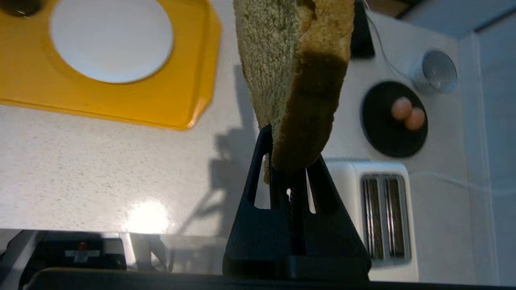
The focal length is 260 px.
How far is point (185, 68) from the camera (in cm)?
51.1
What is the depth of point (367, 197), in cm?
42.9
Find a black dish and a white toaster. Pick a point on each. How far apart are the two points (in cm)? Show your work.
Black dish: at (379, 132), depth ≈ 59.1 cm
White toaster: at (383, 213), depth ≈ 42.3 cm
Offset across the image ≈ 15.9 cm
Depth offset = 59.1 - 42.3 = 16.8 cm
Total distance = √(offset across the image² + depth offset²) = √(15.9² + 16.8²) = 23.1 cm
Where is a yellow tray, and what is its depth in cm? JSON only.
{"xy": [120, 100], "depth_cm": 47.2}
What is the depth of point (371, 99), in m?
0.605
